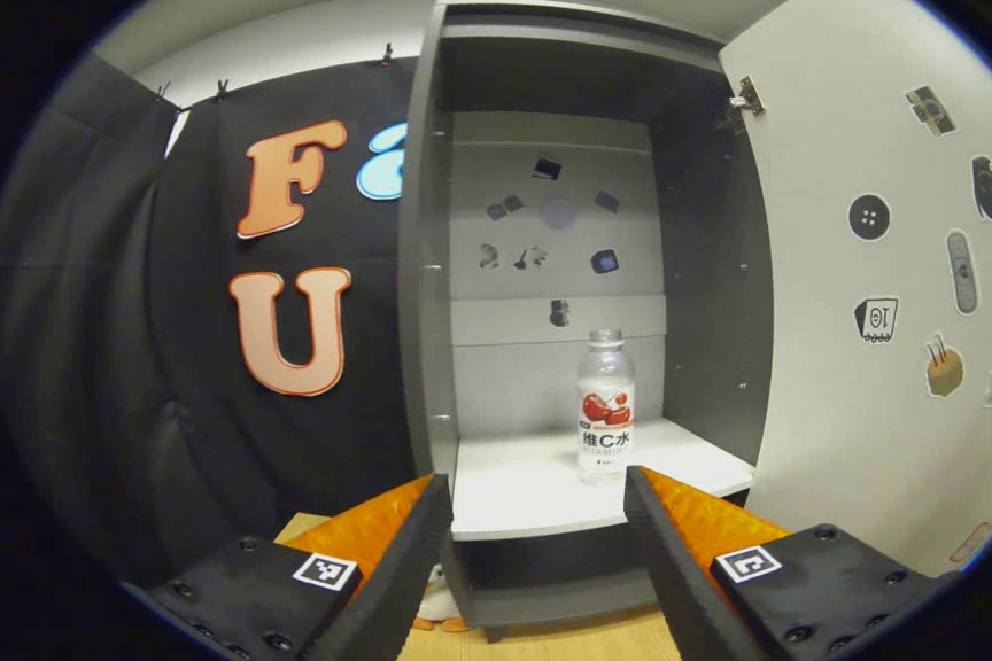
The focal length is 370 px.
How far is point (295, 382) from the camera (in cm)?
65.9
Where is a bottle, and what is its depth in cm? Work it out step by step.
Pixel: (605, 371)
Opposite edges: (578, 406), (634, 406)
Apparent span = 634 − 578 = 56 px
Actual span ≈ 6.0 cm
Distance from the camera = focal length × actual span ÷ apparent span = 370 × 6.0 ÷ 56 = 39.6 cm
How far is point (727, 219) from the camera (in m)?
0.416
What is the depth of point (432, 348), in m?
0.318
